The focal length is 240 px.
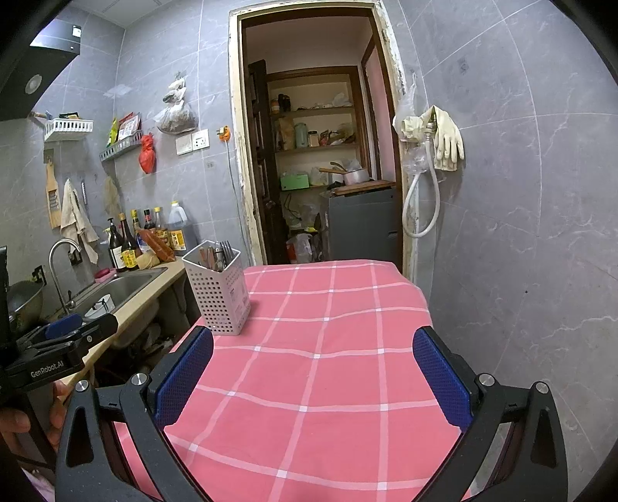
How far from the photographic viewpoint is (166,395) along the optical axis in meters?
0.061

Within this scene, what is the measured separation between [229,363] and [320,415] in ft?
0.580

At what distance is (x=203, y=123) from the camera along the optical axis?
856mm

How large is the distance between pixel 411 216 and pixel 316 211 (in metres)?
1.288

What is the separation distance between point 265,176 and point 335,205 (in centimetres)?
68.0

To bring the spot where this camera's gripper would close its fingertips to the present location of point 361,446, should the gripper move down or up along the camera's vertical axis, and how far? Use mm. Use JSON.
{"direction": "down", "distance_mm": 170}

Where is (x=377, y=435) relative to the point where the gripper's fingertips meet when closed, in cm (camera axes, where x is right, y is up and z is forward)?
(7.6, -16.4, 8.0)

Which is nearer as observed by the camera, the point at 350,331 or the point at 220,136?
the point at 350,331

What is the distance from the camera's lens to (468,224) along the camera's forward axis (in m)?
0.711

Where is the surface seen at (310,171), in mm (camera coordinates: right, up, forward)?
(2, 862, 2185)

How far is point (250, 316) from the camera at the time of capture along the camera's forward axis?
0.503 meters

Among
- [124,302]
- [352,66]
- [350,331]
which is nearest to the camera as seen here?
[350,331]

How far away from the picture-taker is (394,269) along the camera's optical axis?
2.014ft

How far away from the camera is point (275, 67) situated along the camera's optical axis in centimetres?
170.7

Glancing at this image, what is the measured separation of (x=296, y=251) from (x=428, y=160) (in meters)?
1.383

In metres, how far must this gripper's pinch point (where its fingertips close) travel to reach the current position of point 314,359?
0.253

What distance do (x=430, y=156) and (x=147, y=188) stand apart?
1.283 m

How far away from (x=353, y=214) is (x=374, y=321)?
3.415ft

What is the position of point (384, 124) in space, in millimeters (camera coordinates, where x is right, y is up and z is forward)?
(565, 1040, 1539)

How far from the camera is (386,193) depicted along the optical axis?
1337 millimetres

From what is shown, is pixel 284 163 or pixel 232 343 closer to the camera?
pixel 232 343

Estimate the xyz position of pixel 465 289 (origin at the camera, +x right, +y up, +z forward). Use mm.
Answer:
(595, -109, 768)

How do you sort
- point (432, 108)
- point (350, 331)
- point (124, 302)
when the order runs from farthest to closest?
point (432, 108) → point (124, 302) → point (350, 331)

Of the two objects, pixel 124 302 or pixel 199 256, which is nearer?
pixel 199 256

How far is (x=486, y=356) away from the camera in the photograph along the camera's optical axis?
60.0 centimetres

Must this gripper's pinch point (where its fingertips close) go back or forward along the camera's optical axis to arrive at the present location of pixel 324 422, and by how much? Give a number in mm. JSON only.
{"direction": "forward", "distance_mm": 110}

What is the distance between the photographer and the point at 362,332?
39.2 centimetres
